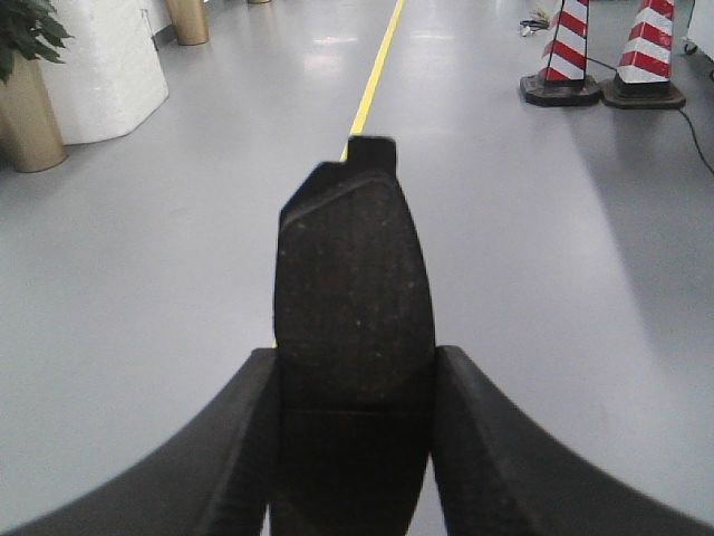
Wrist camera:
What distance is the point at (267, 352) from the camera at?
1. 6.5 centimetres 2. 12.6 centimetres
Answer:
2. 12.6 centimetres
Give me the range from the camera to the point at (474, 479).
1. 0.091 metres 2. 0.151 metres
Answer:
1. 0.091 metres
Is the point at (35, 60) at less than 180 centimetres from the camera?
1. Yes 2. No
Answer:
2. No
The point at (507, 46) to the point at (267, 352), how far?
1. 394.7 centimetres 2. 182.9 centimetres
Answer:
1. 394.7 centimetres
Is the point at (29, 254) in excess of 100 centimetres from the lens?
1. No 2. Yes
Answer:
2. Yes
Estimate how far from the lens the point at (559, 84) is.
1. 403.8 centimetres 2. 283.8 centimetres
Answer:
2. 283.8 centimetres
